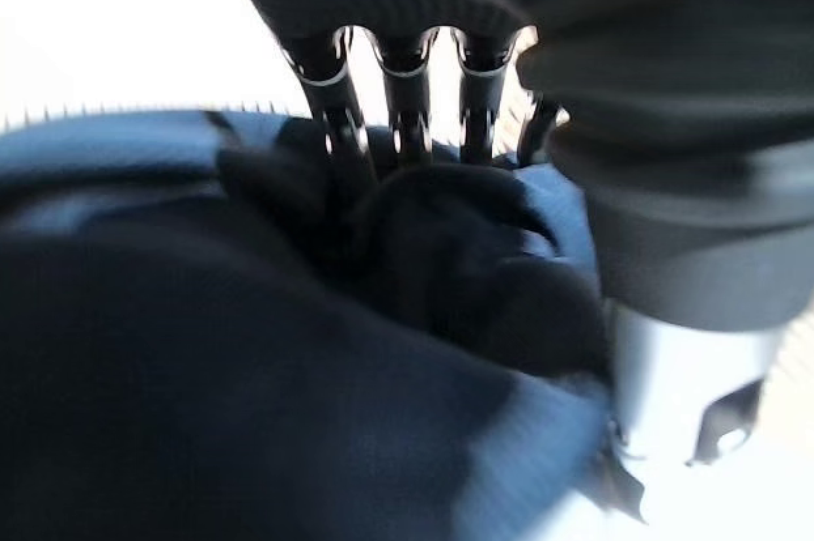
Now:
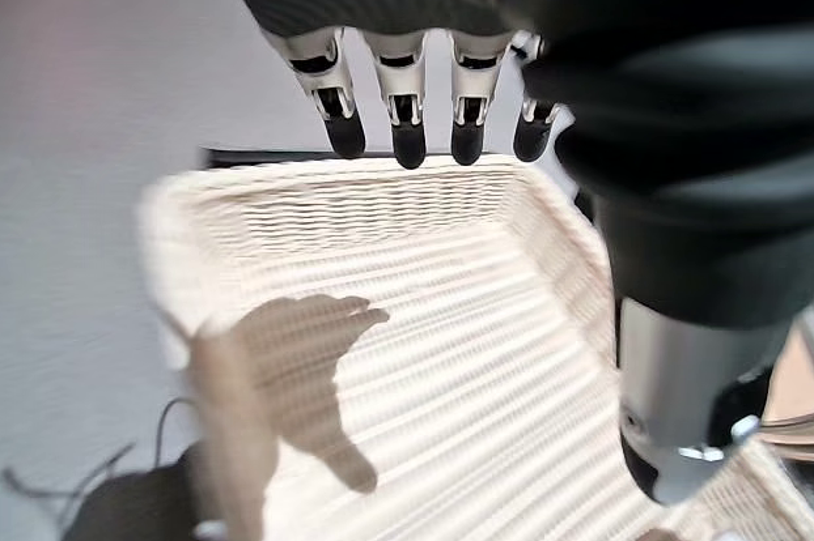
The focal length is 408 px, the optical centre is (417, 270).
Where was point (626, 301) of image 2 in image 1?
on the gripper
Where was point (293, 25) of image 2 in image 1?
on the gripper
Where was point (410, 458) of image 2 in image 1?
out of view
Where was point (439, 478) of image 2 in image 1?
out of view
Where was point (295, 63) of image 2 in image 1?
on the gripper
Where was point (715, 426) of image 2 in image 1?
on the gripper
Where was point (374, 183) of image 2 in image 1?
out of view
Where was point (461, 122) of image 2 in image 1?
moved
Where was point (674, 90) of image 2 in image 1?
on the gripper
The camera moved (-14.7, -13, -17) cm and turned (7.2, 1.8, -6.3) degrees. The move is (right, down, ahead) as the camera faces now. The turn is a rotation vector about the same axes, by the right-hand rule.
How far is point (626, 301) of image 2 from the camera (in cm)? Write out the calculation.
Match in image 1: it moves with the camera, so can't triangulate
Depth ~ 7.0 cm
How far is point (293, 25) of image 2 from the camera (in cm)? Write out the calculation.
Match in image 1: it moves with the camera, so can't triangulate
Depth ~ 7.9 cm
